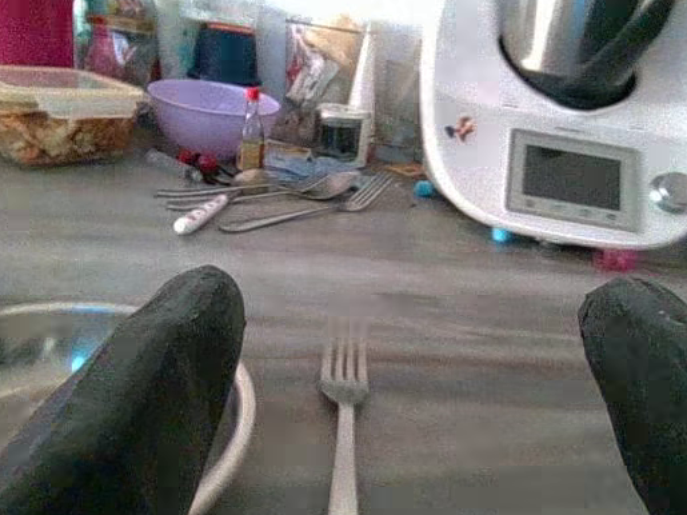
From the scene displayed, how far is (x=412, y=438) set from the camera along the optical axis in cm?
23.9

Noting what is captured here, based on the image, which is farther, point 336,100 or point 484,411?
point 336,100

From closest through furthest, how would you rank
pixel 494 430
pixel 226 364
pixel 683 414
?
pixel 683 414, pixel 226 364, pixel 494 430

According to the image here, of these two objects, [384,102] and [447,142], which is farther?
[384,102]

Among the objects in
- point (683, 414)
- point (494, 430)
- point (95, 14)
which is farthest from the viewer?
point (95, 14)

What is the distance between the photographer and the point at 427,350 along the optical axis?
307mm

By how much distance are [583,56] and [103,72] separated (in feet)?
1.767

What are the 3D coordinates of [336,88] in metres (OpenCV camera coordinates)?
(-0.008, -0.210, 0.676)

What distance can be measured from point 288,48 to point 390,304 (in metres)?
0.453

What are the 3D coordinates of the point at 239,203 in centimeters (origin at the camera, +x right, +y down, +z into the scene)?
(-9.2, -4.8, 48.4)

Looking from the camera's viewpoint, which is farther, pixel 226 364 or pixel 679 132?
pixel 679 132

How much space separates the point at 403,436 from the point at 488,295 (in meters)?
0.175

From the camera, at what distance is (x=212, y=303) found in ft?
0.289

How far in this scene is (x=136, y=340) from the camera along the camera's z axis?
0.072 metres

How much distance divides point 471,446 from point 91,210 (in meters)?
0.337

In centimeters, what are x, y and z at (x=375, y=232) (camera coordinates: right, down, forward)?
(2.8, -2.1, 47.0)

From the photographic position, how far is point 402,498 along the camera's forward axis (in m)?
0.207

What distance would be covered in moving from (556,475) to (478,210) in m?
0.281

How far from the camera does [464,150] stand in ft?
1.605

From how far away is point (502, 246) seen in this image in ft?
1.593

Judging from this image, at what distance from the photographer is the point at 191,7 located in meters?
0.670

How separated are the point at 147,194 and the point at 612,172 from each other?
1.366ft

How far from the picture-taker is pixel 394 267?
0.407 meters
